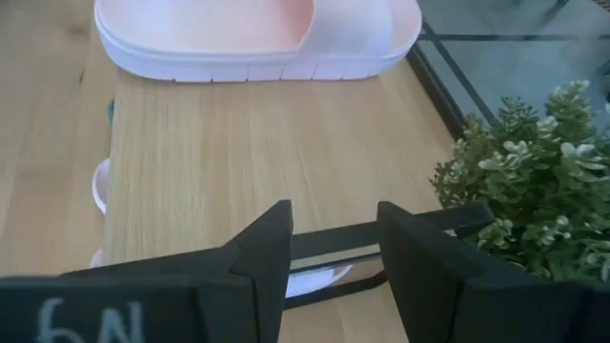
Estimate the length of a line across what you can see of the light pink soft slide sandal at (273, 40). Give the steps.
Actual span ≈ 23.1 cm
Endpoints: (102, 40), (415, 40)
Span in pixels = 415 - 102 = 313 px
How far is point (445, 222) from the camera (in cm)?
16.2
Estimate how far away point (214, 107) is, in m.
0.214
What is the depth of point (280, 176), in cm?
19.5
